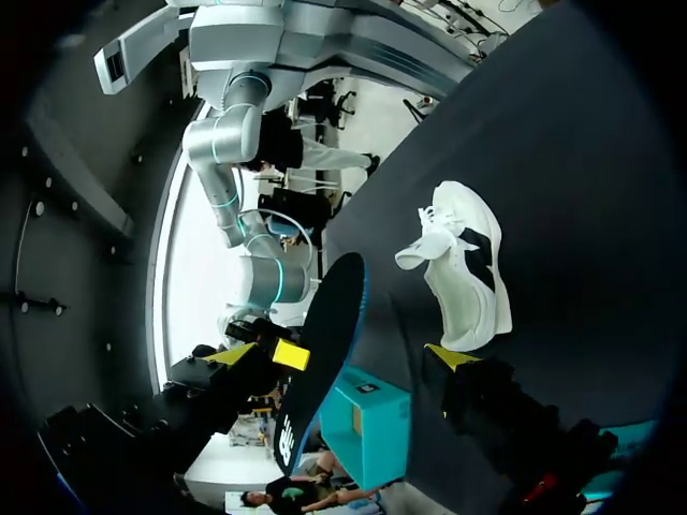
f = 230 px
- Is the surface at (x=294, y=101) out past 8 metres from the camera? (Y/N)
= N
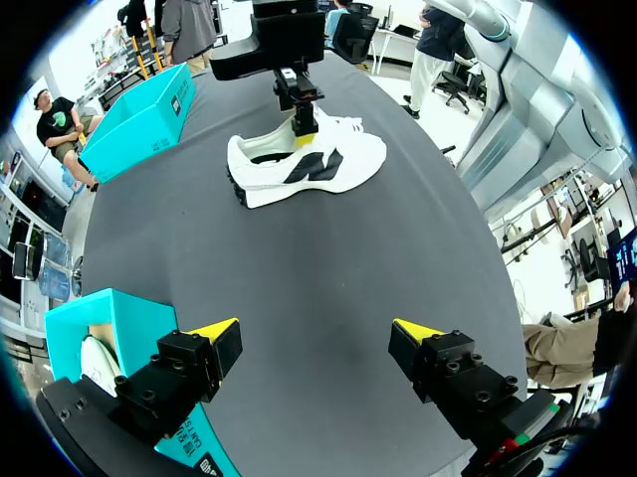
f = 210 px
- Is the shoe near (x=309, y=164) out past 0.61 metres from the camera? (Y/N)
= N
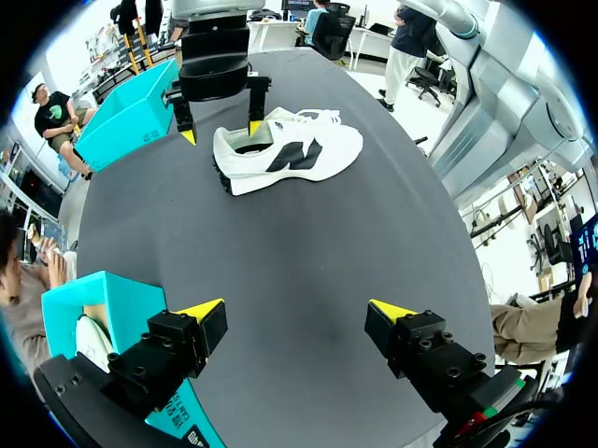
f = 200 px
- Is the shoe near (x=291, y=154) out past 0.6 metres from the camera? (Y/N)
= N
